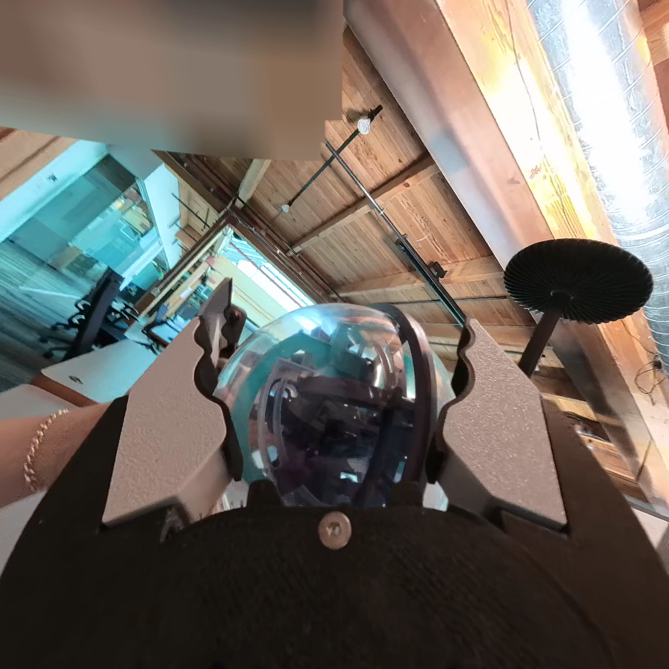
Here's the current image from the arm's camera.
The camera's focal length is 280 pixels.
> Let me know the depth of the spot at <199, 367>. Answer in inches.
3.6
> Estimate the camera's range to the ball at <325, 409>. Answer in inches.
5.4
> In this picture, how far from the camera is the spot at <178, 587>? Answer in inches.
1.7
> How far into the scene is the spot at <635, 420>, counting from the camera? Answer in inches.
112.7
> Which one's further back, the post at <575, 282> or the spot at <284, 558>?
post at <575, 282>
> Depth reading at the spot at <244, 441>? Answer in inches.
5.4
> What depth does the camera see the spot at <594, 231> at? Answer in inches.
68.4
